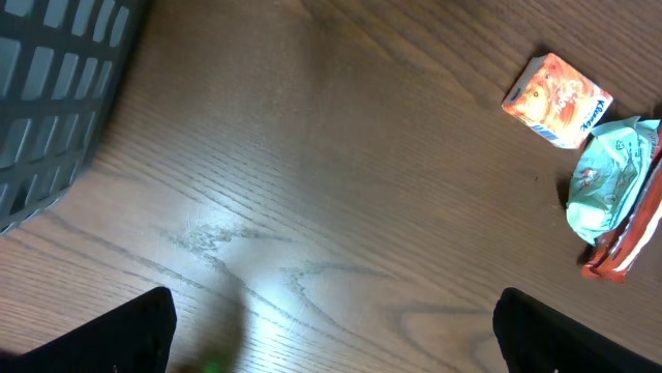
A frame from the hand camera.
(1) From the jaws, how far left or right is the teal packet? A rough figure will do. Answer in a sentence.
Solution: That's 251 mm right.
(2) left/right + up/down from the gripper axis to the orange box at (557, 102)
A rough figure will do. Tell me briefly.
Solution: About 190 mm right and 12 mm up.
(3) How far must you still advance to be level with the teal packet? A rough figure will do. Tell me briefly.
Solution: Looks like 206 mm.
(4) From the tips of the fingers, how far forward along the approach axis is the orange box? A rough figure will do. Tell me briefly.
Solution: Looks like 216 mm.
